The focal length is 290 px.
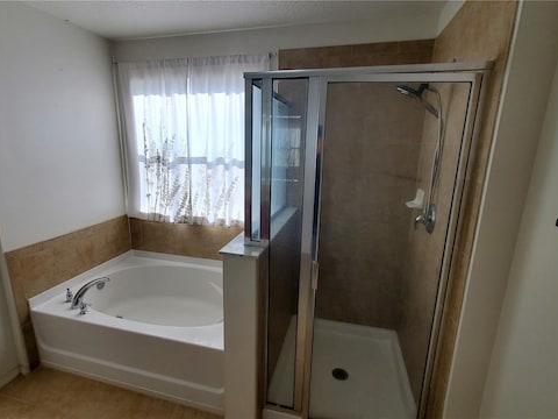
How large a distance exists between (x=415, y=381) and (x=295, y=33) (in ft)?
7.88

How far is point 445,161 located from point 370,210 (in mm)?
695

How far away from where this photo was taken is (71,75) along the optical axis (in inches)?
81.8

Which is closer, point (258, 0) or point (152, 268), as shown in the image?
point (258, 0)

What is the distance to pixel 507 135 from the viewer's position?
1.08 meters

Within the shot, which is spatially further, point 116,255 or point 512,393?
point 116,255

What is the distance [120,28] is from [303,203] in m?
2.04

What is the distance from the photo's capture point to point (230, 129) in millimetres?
2331

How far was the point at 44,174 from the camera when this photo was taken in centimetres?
193

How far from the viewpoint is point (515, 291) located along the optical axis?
1.13m

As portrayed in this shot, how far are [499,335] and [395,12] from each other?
1.92 m

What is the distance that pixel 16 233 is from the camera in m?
1.76

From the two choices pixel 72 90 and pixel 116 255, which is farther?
pixel 116 255

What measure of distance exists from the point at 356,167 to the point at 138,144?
1.86 metres

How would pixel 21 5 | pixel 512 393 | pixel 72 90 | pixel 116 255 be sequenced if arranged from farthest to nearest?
pixel 116 255
pixel 72 90
pixel 21 5
pixel 512 393

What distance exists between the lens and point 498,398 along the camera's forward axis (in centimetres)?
120

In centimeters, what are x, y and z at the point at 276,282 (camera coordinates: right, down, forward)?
(-2, 40, 162)

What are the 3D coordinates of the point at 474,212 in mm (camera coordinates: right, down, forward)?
(767, 12, 1226)

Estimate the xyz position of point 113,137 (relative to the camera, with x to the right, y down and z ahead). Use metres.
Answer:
(-1.48, -0.64, 2.52)

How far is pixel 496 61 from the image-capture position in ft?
3.73

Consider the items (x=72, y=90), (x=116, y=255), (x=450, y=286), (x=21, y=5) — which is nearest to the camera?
(x=450, y=286)

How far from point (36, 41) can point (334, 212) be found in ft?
7.47

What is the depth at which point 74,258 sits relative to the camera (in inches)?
86.5
